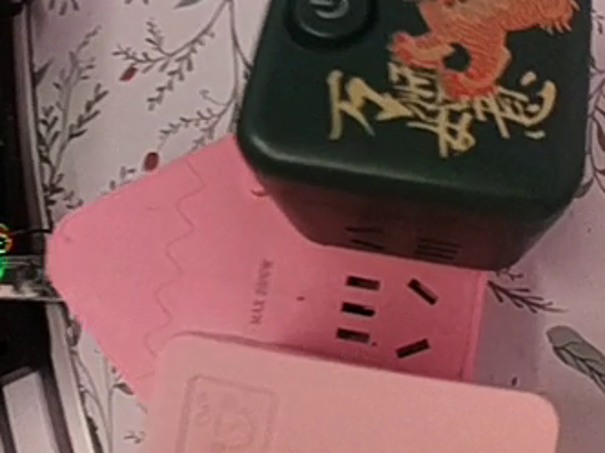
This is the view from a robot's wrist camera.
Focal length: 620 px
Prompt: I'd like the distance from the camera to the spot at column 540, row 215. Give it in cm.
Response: 8.9 cm or so.

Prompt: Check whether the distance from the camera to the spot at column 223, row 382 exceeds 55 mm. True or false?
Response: True

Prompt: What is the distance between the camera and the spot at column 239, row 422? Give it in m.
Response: Somewhere near 0.083 m.

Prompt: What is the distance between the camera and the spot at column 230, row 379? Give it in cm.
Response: The spot at column 230, row 379 sits about 8.5 cm away.

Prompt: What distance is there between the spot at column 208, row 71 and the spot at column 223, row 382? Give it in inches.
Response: I'd say 6.4 in.

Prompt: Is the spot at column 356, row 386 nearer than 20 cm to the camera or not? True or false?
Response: True

